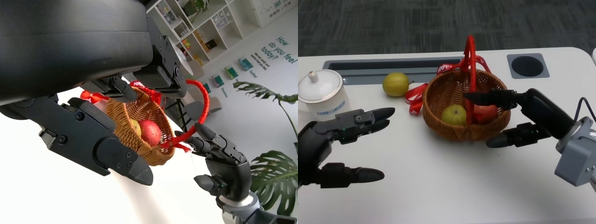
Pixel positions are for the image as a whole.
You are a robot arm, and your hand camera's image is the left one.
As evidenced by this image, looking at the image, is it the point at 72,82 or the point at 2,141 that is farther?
the point at 2,141

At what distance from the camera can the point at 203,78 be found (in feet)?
12.418

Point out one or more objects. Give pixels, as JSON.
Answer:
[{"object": "handle", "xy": [206, 102]}]

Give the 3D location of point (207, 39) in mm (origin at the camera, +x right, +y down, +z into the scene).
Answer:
(1186, -1551, 3896)

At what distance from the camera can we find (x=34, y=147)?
270mm

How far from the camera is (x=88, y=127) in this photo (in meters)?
0.095

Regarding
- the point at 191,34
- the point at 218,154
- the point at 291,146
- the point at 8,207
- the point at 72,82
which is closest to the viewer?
the point at 72,82

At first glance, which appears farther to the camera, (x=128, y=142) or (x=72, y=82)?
(x=128, y=142)

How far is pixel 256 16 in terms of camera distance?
3.327 m

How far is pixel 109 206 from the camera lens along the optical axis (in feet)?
1.053

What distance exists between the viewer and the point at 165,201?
1.504 feet

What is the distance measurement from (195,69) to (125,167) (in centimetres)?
360.3

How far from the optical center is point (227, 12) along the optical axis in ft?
11.157

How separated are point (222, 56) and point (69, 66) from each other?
161.62 inches

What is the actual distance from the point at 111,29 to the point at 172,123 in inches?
26.56

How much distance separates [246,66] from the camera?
3.250 metres

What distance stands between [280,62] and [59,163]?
11.477ft

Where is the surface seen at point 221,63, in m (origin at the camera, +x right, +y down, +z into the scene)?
(1.398, -0.962, 3.654)
